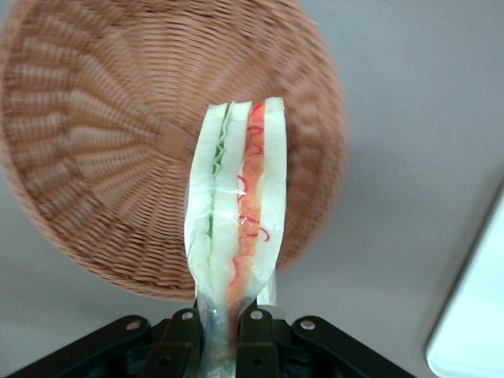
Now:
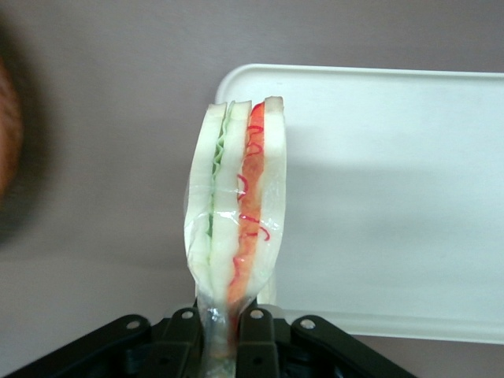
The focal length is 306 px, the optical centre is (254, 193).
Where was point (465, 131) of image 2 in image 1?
out of view
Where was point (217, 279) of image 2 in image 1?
moved
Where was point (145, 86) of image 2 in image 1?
[434, 156]
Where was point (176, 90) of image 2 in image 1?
[463, 165]
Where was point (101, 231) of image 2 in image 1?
[335, 276]
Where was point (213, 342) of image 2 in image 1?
moved
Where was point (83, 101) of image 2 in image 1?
[366, 160]
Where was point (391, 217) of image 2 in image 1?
out of view
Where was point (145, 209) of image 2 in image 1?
[387, 263]
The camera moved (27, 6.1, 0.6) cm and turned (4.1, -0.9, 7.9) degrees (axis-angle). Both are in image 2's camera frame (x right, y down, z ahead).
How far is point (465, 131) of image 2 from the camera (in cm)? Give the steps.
In image 1: out of view, so can't triangulate
Depth: about 27.5 cm
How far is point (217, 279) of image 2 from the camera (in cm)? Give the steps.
In image 1: it moved, so can't triangulate
Depth: about 12.7 cm
